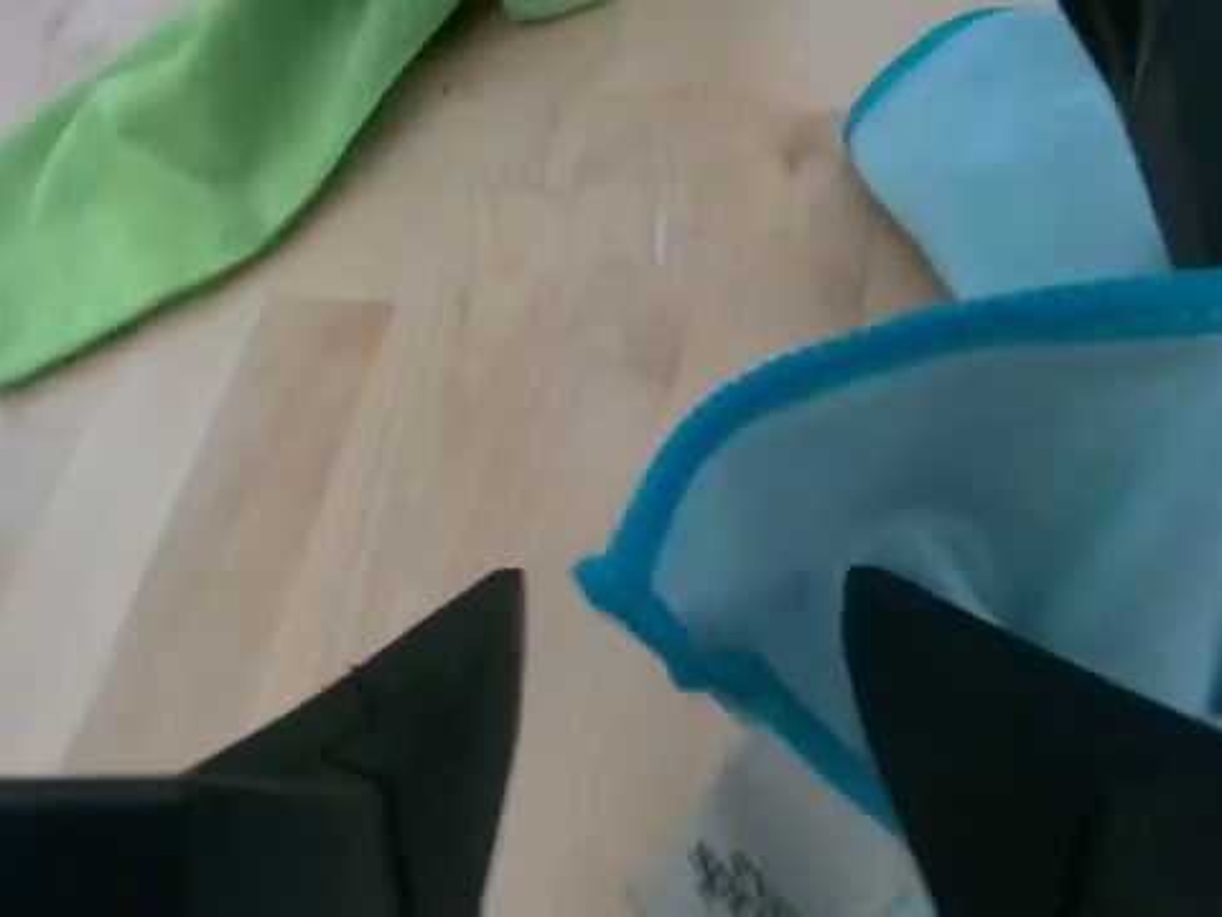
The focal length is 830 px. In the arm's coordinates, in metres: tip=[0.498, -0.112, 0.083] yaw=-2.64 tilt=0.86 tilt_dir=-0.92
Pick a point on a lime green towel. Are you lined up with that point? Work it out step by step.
Lime green towel: at (161, 169)
Where the gripper would land if it went straight down: (688, 608)
Error right in the picture ≈ -0.181 m
Error up in the picture ≈ 0.190 m
Picture right, in the arm's axes = (cos(yaw), sin(yaw)) = (cos(-2.64), sin(-2.64)) = (-0.877, -0.481)
Picture up, in the arm's axes = (-sin(yaw), cos(yaw)) = (0.481, -0.877)
Move = error right × picture right + error up × picture up = -0.181 × (-0.877, -0.481) + 0.190 × (0.481, -0.877) = (0.250, -0.080) m
Goal = tip + move = (0.498, -0.112) + (0.250, -0.080) = (0.748, -0.192) m
Length of the move = √(0.250² + (-0.080)²) = 0.262 m
Lined up (within 0.02 m)? 0.262 ≥ 0.02, so no
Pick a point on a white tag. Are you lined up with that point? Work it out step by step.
White tag: at (785, 854)
Where the gripper would land if it went straight down: (688, 608)
Error right in the picture ≈ 0.010 m
Error up in the picture ≈ -0.025 m
Picture right, in the arm's axes = (cos(yaw), sin(yaw)) = (cos(-2.64), sin(-2.64)) = (-0.877, -0.481)
Picture up, in the arm's axes = (-sin(yaw), cos(yaw)) = (0.481, -0.877)
Move = error right × picture right + error up × picture up = 0.010 × (-0.877, -0.481) + (-0.025) × (0.481, -0.877) = (-0.021, 0.017) m
Goal = tip + move = (0.498, -0.112) + (-0.021, 0.017) = (0.477, -0.095) m
Length of the move = √((-0.021)² + 0.017²) = 0.027 m
Lined up (within 0.02 m)? 0.027 ≥ 0.02, so no
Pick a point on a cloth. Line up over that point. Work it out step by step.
Cloth: at (1009, 447)
Where the gripper would land if it went straight down: (688, 608)
Error right in the picture ≈ 0.039 m
Error up in the picture ≈ 0.011 m
Picture right, in the arm's axes = (cos(yaw), sin(yaw)) = (cos(-2.64), sin(-2.64)) = (-0.877, -0.481)
Picture up, in the arm's axes = (-sin(yaw), cos(yaw)) = (0.481, -0.877)
Move = error right × picture right + error up × picture up = 0.039 × (-0.877, -0.481) + 0.011 × (0.481, -0.877) = (-0.029, -0.028) m
Goal = tip + move = (0.498, -0.112) + (-0.029, -0.028) = (0.469, -0.140) m
Length of the move = √((-0.029)² + (-0.028)²) = 0.040 m
Lined up to begin with (within 0.02 m)? 0.040 ≥ 0.02, so no
